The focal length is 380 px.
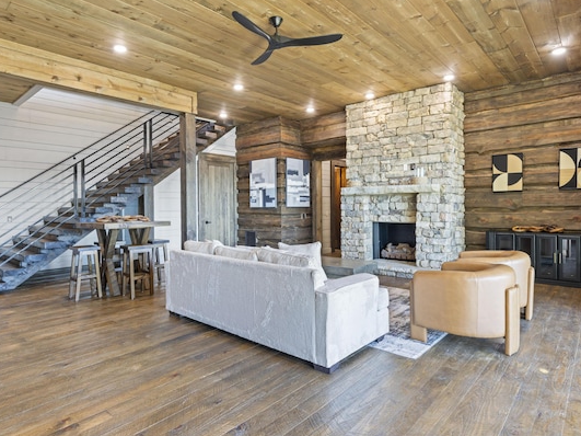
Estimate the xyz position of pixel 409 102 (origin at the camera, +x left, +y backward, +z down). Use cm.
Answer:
(-192, -621, -186)

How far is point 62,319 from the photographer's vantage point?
13.5 feet

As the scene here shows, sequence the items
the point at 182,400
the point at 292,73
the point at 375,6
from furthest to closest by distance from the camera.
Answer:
the point at 292,73 > the point at 375,6 > the point at 182,400

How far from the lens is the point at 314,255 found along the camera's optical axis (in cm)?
331

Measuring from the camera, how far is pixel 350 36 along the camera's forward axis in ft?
13.5

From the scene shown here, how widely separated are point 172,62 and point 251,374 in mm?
3847

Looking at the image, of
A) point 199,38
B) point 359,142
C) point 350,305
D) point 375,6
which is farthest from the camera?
point 359,142

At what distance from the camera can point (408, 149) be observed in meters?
6.28

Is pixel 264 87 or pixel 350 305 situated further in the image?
pixel 264 87

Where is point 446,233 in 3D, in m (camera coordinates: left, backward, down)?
(-2.40, -5.97, 0.24)

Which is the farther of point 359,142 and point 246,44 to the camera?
point 359,142

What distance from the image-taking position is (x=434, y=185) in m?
5.94

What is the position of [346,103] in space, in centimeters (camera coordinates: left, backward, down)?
(-100, -690, -206)

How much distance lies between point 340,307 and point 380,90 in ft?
14.3

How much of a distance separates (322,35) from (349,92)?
225cm

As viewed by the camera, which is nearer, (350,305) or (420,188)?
(350,305)

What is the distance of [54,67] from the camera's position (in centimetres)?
445

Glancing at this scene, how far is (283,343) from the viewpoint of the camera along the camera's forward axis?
3070mm

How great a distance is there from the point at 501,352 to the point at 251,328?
206cm

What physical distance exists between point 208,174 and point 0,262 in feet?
13.3

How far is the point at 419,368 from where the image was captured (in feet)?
9.46

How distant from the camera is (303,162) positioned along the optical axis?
8268 millimetres

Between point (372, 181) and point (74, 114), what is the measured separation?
5.61 metres
